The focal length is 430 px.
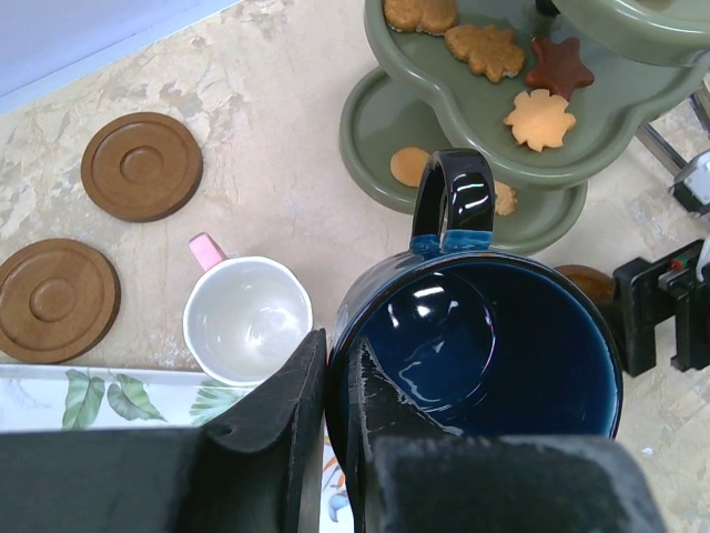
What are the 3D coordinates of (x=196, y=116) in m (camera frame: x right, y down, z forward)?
(-0.165, -0.153, 0.429)

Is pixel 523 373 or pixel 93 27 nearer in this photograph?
pixel 523 373

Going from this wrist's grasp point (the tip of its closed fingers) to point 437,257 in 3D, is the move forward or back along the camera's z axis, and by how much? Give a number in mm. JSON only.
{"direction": "back", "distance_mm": 25}

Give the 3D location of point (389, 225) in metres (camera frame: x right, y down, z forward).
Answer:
(0.026, -0.042, 0.412)

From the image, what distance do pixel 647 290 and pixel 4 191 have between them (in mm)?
545

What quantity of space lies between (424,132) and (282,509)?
411 millimetres

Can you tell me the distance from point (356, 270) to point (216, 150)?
0.595ft

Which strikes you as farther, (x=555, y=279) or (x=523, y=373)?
(x=523, y=373)

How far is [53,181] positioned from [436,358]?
414 mm

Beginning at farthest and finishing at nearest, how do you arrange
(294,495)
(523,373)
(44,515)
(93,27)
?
(93,27)
(523,373)
(294,495)
(44,515)

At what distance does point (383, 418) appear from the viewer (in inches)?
3.06

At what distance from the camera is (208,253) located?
296 mm

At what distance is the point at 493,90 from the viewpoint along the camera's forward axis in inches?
11.54

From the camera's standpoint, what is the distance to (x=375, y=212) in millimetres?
414

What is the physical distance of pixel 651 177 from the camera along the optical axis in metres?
0.437

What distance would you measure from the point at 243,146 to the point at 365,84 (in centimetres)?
13.5

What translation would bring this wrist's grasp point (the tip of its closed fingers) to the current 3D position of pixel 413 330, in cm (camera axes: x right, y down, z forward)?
(2.9, 0.0, 2.6)

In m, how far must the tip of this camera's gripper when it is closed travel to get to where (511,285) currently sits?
0.063

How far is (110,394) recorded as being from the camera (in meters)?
0.360

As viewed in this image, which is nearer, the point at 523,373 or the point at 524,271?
the point at 524,271

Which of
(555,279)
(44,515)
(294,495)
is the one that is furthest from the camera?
(555,279)

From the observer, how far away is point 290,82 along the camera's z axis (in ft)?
1.449

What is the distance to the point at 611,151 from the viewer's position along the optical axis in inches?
11.15

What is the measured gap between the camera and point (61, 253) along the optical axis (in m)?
0.381

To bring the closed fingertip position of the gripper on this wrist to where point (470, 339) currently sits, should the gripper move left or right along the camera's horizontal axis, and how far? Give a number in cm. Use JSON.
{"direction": "right", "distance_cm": 5.3}

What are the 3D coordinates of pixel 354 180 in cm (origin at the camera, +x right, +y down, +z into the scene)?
(-0.7, -8.6, 41.8)

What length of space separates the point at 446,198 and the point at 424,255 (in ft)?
0.067
